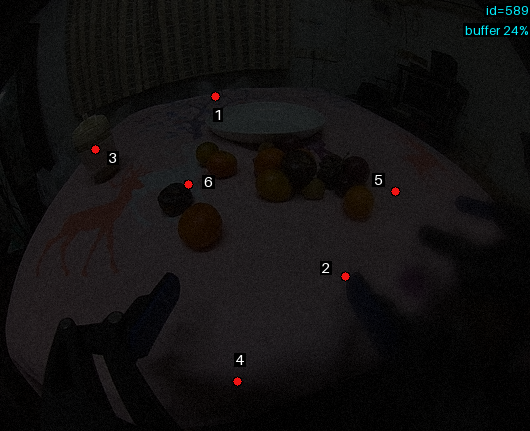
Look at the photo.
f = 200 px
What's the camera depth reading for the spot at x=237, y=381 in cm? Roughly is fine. 10
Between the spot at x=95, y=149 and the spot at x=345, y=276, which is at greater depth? spot at x=95, y=149
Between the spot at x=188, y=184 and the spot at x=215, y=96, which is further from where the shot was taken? spot at x=215, y=96
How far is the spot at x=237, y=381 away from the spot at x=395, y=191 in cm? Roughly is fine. 29
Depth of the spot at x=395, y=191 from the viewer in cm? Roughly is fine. 25
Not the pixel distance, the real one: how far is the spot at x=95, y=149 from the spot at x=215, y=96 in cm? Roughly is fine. 60
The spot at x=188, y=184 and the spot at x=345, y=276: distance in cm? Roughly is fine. 23
